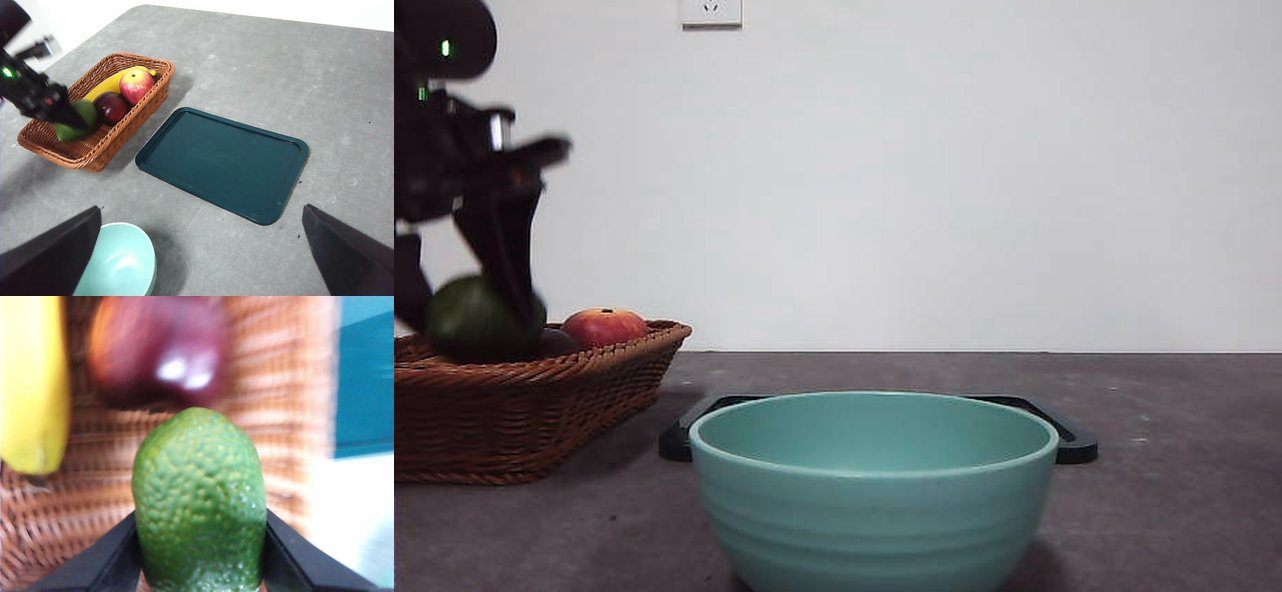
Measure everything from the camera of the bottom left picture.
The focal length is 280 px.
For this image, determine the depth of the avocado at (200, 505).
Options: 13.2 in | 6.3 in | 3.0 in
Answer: 3.0 in
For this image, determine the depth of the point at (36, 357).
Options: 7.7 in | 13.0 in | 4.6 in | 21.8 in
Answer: 4.6 in
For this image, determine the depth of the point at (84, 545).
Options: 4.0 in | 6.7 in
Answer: 6.7 in
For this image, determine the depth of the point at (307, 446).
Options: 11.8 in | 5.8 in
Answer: 5.8 in
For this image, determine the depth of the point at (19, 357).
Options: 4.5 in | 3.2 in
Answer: 4.5 in
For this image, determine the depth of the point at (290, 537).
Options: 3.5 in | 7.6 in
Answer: 3.5 in
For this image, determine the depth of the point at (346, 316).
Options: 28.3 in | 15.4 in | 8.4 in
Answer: 8.4 in
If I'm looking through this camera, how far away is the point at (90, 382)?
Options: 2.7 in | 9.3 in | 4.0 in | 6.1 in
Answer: 6.1 in
